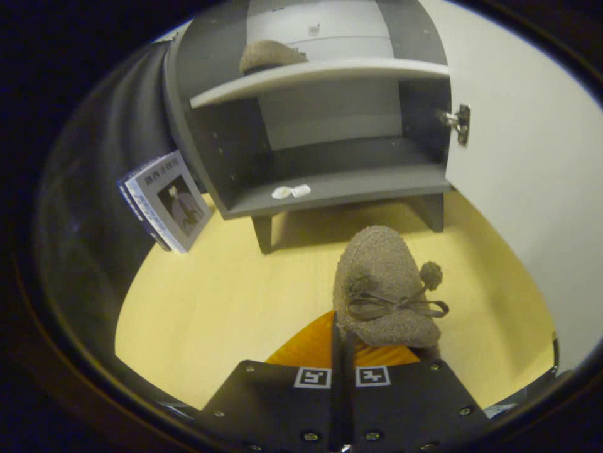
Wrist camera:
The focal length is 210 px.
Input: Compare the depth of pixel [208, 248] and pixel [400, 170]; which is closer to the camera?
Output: Pixel [400, 170].
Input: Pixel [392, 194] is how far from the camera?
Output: 10.2 inches.
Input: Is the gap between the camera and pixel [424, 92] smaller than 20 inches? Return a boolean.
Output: True
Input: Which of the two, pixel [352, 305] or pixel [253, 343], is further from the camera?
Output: Pixel [253, 343].
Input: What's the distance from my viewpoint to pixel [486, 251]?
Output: 9.7 inches.
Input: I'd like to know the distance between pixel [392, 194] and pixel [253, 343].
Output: 12.5 inches.
